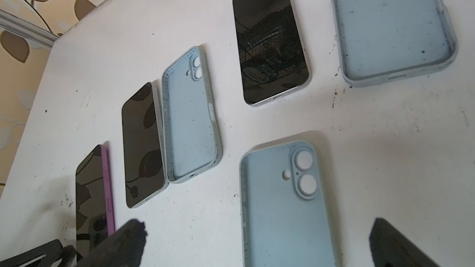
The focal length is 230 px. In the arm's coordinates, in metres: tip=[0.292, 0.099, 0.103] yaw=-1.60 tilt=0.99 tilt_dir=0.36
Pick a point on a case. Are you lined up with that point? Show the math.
Case: at (285, 239)
Going straight down, the gripper lands at: (317, 223)
Offset right in the picture ~ -0.026 m
Offset up in the picture ~ -0.011 m
Picture right, in the arm's axes = (cos(yaw), sin(yaw)) = (cos(-1.60), sin(-1.60)) = (-0.029, -1.000)
Picture up, in the arm's axes = (-sin(yaw), cos(yaw)) = (1.000, -0.029)
Move = offset right * picture right + offset up * picture up = -0.026 * (-0.029, -1.000) + (-0.011) * (1.000, -0.029) = (-0.010, 0.026) m
Goal = tip + move = (0.292, 0.099) + (-0.010, 0.026) = (0.282, 0.125) m
Distance to move = sqrt((-0.010)**2 + 0.026**2) = 0.028 m
Lined up (within 0.02 m)? 0.028 >= 0.02, so no
